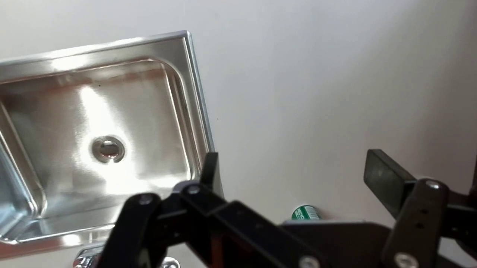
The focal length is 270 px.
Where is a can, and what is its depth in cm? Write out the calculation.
Position in the image: (305, 212)
Edge pixels: (293, 212), (317, 212)
Span in the image = 317 - 293 = 24 px
Physical span: about 4.8 cm
Depth = focal length * physical span / span in the image = 270 * 4.8 / 24 = 54.0 cm
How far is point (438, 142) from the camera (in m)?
0.537
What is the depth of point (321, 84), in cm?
47.8
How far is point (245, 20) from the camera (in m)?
0.434
